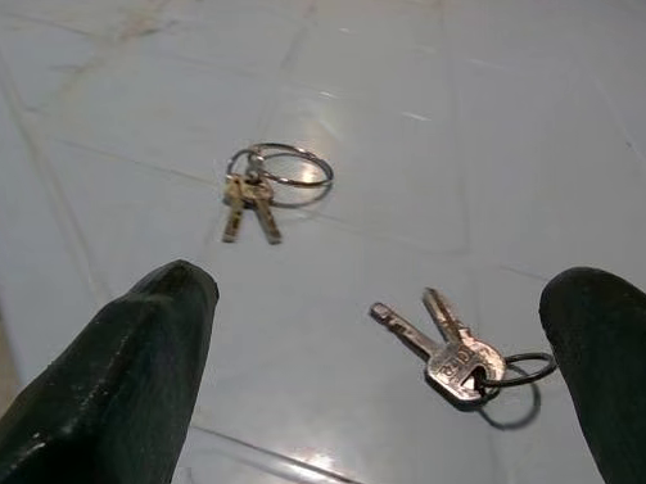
So how far away from us is pixel x=414, y=55 in this picture? Tell me briefly. -> 0.385 m from the camera.
What's the camera's distance to pixel x=590, y=372? Tell me briefly. -> Looks like 0.086 m.
Which sits further from the lens, pixel x=46, y=317 or pixel x=62, y=62? Tell me briefly. -> Looks like pixel x=62, y=62.
Work out which of pixel x=267, y=429 and pixel x=44, y=89 is closer to the camera. Tell me briefly. -> Going with pixel x=267, y=429.
I want to know how far pixel x=364, y=184 is from the camera. Answer in a sentence. -> I'd say 0.253 m.
